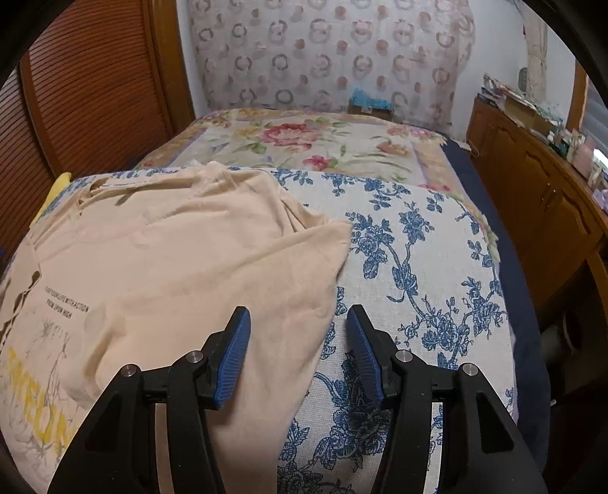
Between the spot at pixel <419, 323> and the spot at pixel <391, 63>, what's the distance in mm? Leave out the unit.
1896
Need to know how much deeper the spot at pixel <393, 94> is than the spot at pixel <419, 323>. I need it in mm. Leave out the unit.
1257
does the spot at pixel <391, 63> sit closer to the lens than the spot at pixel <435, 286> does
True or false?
False.
